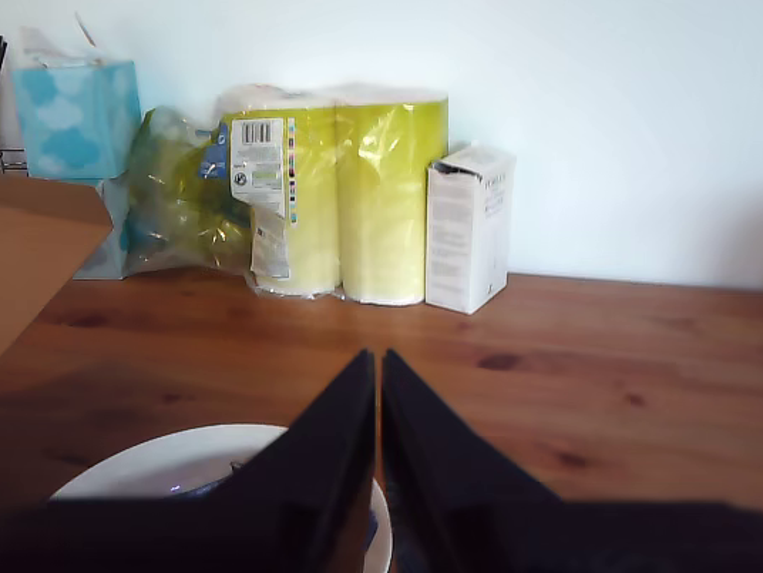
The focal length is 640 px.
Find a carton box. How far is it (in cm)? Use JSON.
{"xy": [469, 184], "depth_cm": 61.1}
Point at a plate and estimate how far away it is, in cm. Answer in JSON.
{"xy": [162, 466], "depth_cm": 39.4}
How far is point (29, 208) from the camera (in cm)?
46.0
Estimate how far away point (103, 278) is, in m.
0.766
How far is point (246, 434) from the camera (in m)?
0.409
